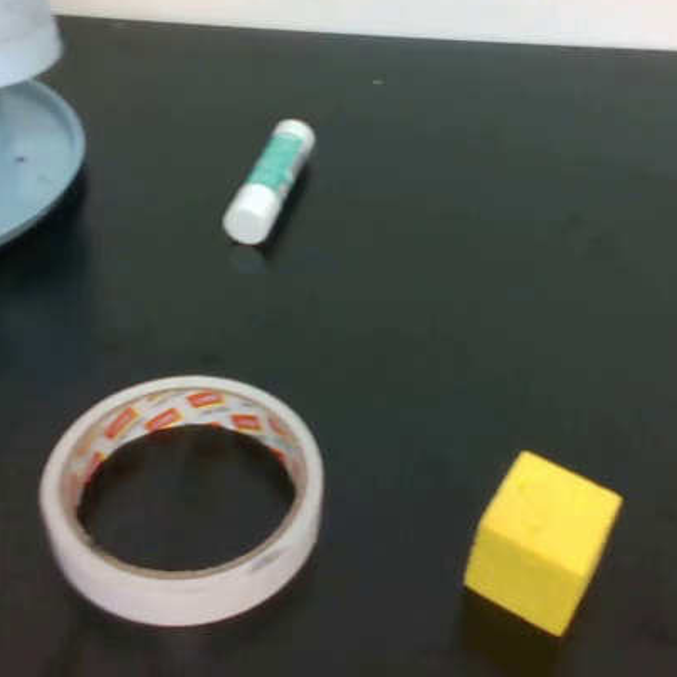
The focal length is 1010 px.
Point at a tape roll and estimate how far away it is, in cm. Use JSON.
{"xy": [140, 593], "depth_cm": 31.0}
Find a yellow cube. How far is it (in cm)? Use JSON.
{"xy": [546, 521], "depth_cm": 31.8}
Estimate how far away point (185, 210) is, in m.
0.476
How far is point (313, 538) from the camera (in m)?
0.342
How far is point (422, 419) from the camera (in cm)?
39.1
